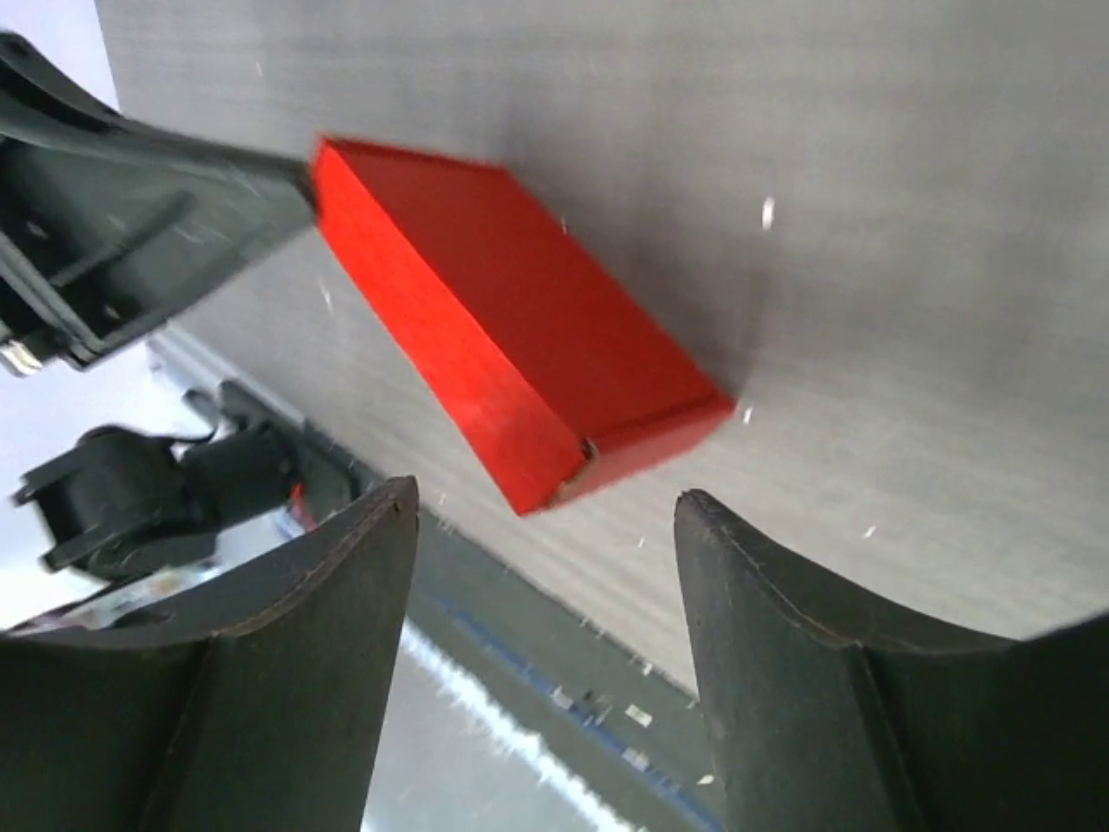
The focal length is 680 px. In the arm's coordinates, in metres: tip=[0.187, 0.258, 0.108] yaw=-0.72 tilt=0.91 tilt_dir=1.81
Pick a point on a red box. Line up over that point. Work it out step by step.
Red box: at (567, 390)
Where the gripper would land: (596, 472)
Offset right in the image ≈ -0.018 m
Offset up in the image ≈ 0.014 m
Image right, in the arm's axes = (cos(yaw), sin(yaw)) = (cos(-0.72), sin(-0.72)) = (0.752, -0.659)
Image up, in the arm's axes = (-sin(yaw), cos(yaw)) = (0.659, 0.752)
Move = offset right × image right + offset up × image up = -0.018 × (0.752, -0.659) + 0.014 × (0.659, 0.752) = (-0.004, 0.022) m
Target = tip + move = (0.187, 0.258) + (-0.004, 0.022) = (0.183, 0.280) m
Length of the move = √((-0.004)² + 0.022²) = 0.022 m
Lined up to begin with (within 0.02 m)? 0.022 ≥ 0.02, so no
